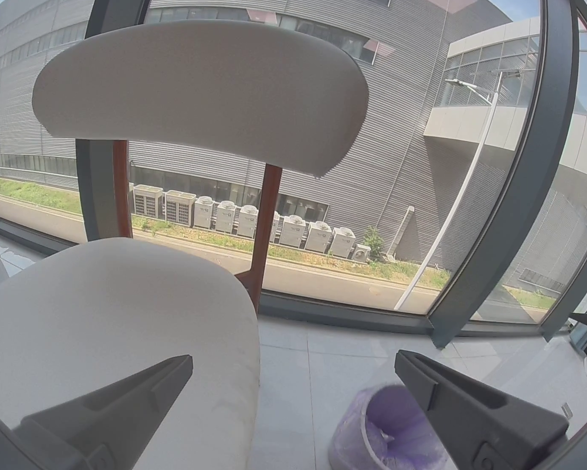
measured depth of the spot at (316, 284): 32.4 in
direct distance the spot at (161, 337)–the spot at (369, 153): 26.2 in
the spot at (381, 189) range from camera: 26.4 in
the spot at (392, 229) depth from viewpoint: 28.9 in
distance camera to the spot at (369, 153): 24.5 in
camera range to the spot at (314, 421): 18.9 in
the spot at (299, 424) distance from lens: 18.4 in
